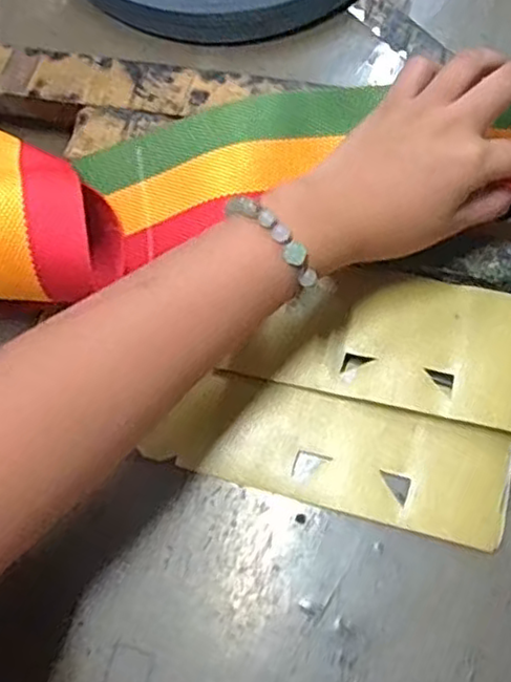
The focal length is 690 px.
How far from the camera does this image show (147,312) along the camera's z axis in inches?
11.74

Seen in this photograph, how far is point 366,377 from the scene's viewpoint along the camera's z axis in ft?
1.228

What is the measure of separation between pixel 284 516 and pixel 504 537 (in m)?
0.111

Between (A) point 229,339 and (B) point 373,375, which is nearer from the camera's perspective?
(A) point 229,339

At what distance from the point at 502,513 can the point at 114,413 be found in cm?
19.8

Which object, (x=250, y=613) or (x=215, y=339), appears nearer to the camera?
(x=215, y=339)

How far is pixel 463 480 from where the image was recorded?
1.171 ft

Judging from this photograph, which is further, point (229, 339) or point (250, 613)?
point (250, 613)

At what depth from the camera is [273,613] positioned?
14.16 inches

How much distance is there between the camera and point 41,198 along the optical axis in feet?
1.115

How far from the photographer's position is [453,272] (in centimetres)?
37.9

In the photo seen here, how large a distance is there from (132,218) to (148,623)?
207 mm

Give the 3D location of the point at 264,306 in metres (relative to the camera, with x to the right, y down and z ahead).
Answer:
(0.005, -0.016, 0.313)

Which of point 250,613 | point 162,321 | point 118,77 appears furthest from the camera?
point 118,77

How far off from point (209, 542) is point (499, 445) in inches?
6.16

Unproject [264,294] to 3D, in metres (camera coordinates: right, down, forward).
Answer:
(0.005, -0.022, 0.311)

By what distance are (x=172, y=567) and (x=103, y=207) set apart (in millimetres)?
196

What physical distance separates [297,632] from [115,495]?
119 millimetres

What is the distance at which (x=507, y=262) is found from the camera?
0.376 metres

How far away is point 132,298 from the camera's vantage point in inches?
11.72

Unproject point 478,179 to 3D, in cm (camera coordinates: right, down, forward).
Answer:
(10.8, -7.8, 31.7)

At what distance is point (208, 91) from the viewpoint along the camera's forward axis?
408mm

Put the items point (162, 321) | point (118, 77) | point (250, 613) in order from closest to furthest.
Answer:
point (162, 321), point (250, 613), point (118, 77)
